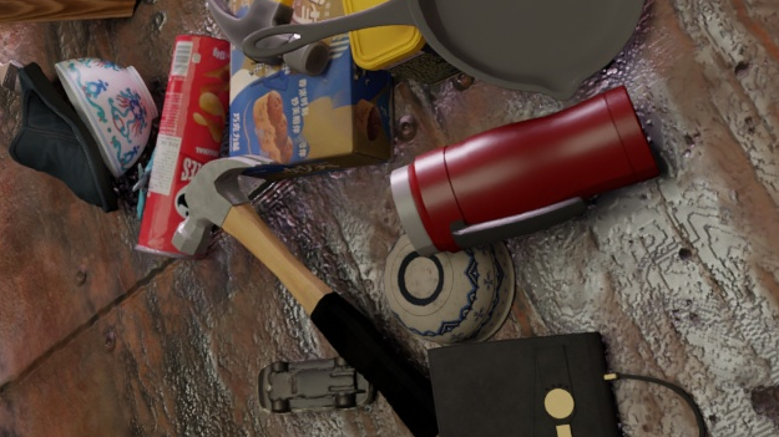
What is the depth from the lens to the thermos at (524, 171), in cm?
90.3
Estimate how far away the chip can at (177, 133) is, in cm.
121.0
